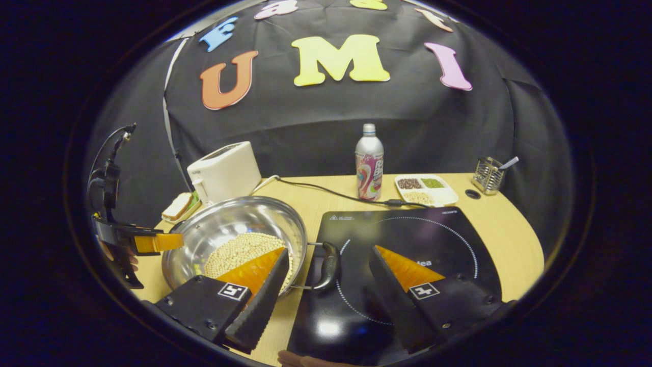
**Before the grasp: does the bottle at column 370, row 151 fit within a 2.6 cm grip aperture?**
No.

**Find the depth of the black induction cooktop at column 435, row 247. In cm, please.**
It's roughly 18.1 cm from the lens.

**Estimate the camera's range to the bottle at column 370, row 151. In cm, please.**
Approximately 33.0 cm.

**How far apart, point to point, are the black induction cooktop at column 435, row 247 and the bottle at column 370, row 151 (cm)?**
I get 24.6 cm.

